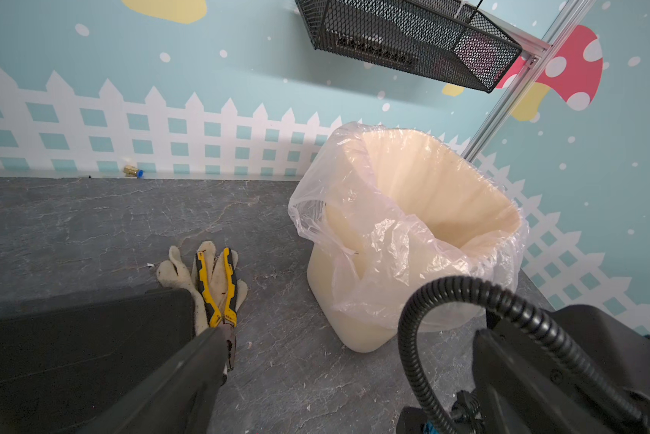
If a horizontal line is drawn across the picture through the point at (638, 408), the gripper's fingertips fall above it.
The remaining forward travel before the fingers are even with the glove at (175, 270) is 22.8 cm.
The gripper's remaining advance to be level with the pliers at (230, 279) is 23.8 cm.
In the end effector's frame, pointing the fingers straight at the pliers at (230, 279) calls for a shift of 18.1 cm left and 19.5 cm down.
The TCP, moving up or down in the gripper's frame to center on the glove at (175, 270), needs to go 16.9 cm down.
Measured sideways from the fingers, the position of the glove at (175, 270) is 25.2 cm left.
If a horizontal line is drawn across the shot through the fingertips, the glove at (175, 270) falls above it.
